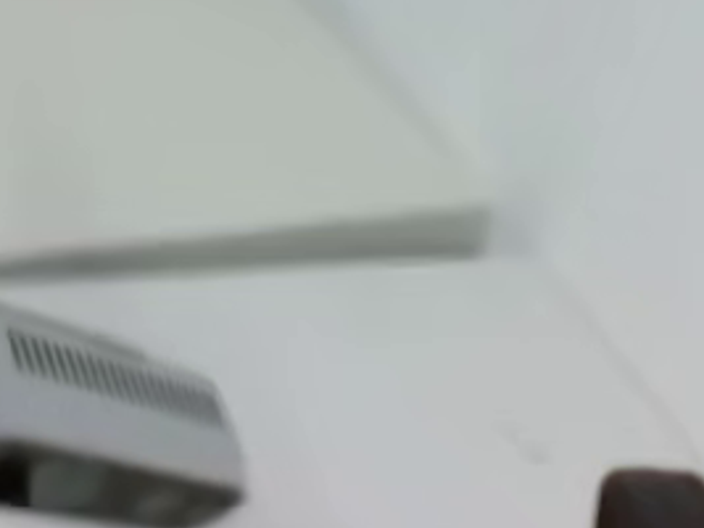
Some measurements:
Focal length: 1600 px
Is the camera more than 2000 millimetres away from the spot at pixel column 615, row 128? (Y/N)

N

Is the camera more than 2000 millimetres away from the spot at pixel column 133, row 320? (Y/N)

N

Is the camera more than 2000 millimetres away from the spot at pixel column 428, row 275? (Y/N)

N

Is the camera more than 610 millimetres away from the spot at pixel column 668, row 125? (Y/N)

Y

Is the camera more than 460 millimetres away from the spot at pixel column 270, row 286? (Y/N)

Y

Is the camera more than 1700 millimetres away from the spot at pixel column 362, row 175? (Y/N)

N

